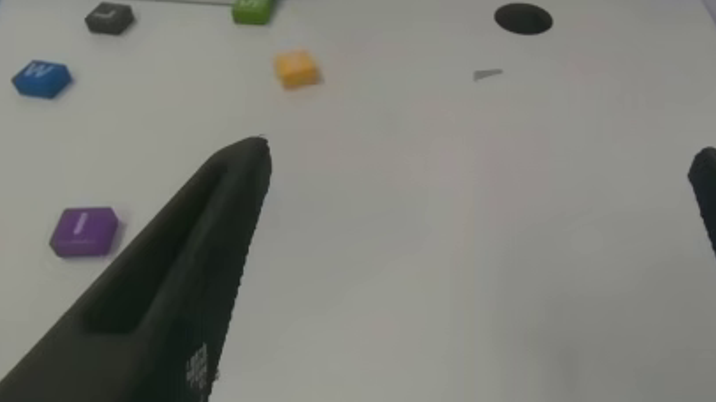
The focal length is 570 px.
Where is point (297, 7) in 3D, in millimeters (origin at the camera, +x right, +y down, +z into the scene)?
(-60, -195, 584)

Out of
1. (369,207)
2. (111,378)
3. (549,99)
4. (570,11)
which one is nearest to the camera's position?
(111,378)

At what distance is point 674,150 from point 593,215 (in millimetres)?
106

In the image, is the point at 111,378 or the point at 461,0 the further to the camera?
the point at 461,0

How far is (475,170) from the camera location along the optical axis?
42.2cm

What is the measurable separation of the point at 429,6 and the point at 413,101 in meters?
0.153

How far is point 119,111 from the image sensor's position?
48.7 centimetres

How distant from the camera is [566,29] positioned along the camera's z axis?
1.774ft

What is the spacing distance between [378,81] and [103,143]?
0.725 ft

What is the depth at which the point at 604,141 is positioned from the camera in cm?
43.4

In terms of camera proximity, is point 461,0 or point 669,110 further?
point 461,0

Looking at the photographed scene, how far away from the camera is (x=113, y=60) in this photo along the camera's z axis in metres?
0.536

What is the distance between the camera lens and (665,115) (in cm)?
45.2

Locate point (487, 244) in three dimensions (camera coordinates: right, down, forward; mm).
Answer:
(87, 29, 376)

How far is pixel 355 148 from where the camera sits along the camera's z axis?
445mm

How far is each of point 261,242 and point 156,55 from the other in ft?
0.812

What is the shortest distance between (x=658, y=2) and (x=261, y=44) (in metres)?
0.415

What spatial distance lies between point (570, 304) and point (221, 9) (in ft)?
1.450

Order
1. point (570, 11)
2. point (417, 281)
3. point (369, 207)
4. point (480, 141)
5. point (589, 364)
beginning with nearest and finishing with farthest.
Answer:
point (589, 364) → point (417, 281) → point (369, 207) → point (480, 141) → point (570, 11)

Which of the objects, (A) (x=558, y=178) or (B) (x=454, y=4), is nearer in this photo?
(A) (x=558, y=178)

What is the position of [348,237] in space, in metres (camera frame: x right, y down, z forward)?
(-0.005, 0.024, 0.388)

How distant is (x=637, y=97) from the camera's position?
469 millimetres

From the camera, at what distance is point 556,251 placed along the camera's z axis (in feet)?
1.210
